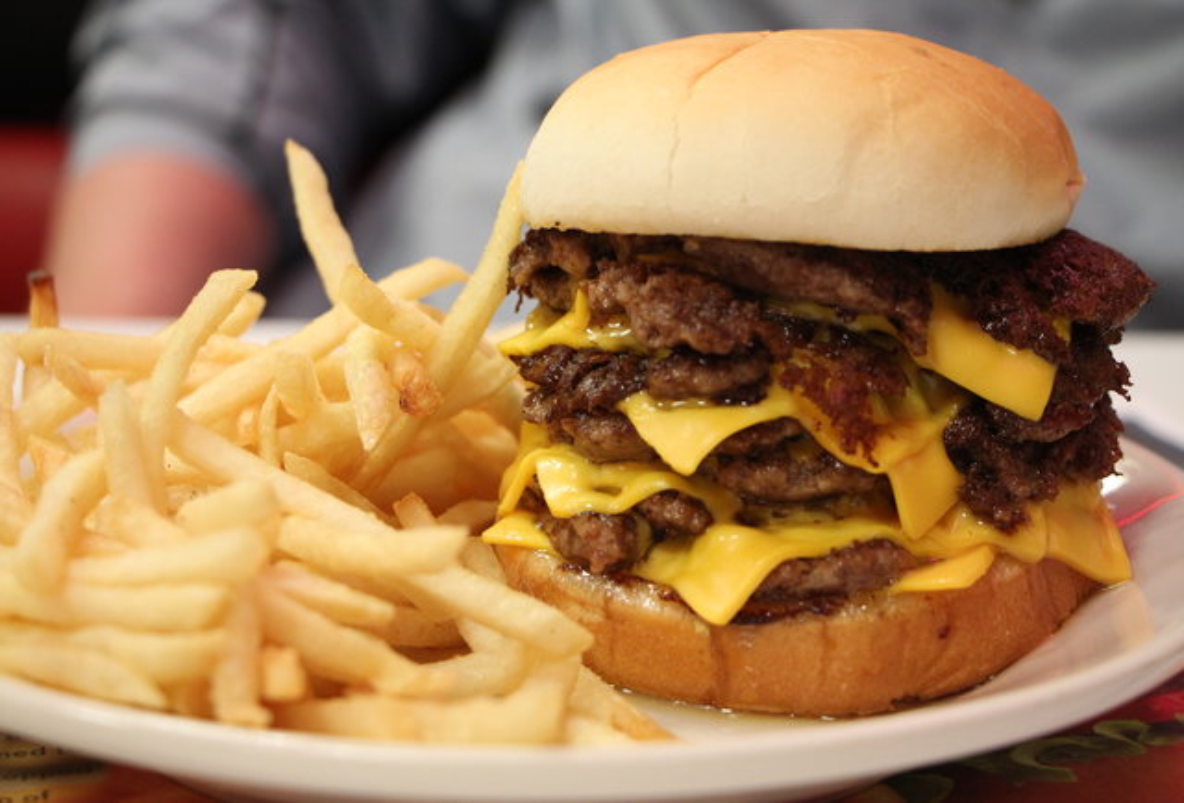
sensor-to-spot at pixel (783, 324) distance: 35.4cm
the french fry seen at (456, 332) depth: 38.6cm
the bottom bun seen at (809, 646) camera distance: 35.4cm
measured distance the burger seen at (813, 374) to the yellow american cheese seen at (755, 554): 3.3cm
